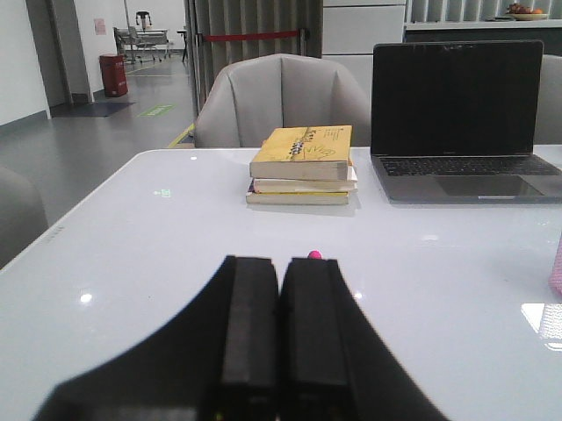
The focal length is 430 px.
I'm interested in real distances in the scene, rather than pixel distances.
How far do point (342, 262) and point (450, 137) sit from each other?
1.470 ft

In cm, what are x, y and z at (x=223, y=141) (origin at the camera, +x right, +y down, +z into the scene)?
(-15.0, -12.7, 110.8)

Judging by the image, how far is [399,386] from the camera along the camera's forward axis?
71 mm

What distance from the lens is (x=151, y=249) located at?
0.530 metres

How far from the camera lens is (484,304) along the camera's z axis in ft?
1.363

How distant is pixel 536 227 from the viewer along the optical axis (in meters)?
0.558

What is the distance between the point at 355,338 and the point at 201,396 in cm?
3.2

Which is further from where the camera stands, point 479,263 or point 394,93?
point 394,93

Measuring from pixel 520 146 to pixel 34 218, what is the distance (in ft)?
2.898

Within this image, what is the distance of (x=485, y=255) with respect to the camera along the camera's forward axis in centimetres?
49.8

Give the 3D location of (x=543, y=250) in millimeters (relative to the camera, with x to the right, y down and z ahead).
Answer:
(305, 69, 505)

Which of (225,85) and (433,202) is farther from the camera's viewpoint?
(225,85)

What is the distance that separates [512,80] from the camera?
787 millimetres

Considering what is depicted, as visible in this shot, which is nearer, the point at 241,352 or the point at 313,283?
the point at 241,352

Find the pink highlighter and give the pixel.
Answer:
[315, 254]

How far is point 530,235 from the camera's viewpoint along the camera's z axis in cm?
53.9

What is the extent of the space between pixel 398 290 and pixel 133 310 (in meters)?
0.263

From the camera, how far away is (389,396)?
6.8 cm
